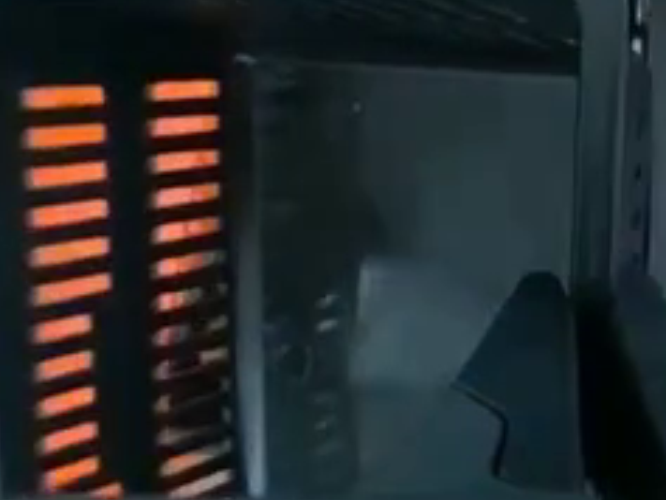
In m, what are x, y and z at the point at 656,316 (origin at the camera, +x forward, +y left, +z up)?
(0.087, -0.032, -0.007)

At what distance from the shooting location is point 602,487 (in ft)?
0.279

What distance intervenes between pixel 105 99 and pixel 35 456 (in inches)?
2.36

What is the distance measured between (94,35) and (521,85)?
0.240 feet

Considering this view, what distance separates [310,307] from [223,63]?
0.046 m

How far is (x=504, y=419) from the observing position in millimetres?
68

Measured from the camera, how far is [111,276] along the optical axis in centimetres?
16.7

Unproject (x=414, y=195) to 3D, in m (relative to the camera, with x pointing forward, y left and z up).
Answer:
(0.154, -0.014, 0.009)

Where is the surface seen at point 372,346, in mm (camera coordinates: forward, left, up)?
(162, -7, -17)

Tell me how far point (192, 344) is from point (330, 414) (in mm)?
29

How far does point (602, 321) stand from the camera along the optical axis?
88 mm

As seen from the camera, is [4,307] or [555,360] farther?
[4,307]

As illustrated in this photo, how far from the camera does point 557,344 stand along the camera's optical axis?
0.082 m

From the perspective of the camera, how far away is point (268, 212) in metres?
0.168

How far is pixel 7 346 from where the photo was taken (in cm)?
15.7

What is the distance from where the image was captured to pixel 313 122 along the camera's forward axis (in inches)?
6.34

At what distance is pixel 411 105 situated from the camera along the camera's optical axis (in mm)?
152

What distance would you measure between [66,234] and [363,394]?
58 mm

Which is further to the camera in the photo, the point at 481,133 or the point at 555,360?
the point at 481,133

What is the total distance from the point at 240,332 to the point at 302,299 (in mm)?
15
